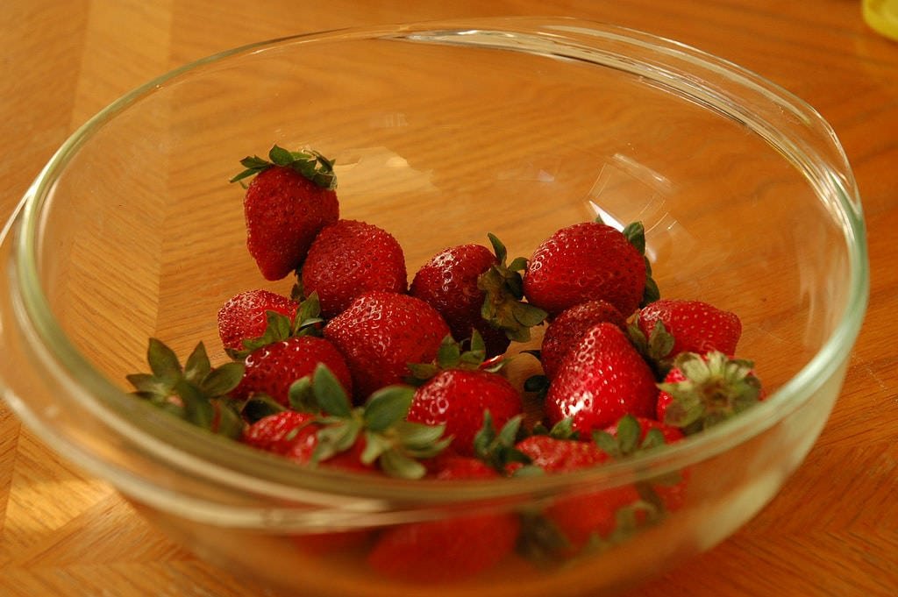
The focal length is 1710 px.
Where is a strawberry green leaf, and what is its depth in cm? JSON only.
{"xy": [499, 444], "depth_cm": 44.4}
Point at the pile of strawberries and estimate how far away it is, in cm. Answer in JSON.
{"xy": [452, 370], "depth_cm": 47.9}
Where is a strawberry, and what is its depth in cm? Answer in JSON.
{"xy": [347, 429], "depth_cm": 41.7}
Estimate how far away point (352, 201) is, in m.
0.59
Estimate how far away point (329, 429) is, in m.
0.42
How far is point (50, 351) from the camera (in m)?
0.42
